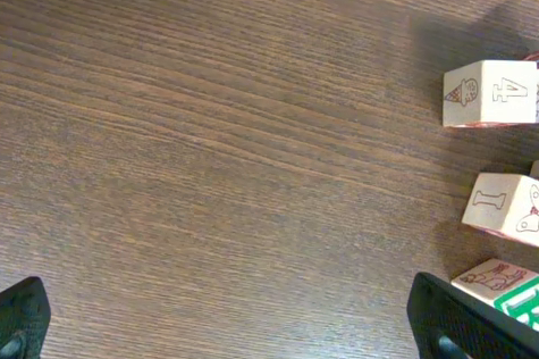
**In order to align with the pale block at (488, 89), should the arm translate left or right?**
Right

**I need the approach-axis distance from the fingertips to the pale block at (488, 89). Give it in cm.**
10.5 centimeters

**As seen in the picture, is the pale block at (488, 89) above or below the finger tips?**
Above

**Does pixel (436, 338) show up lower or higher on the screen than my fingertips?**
Lower

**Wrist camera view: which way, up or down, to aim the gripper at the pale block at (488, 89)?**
Up

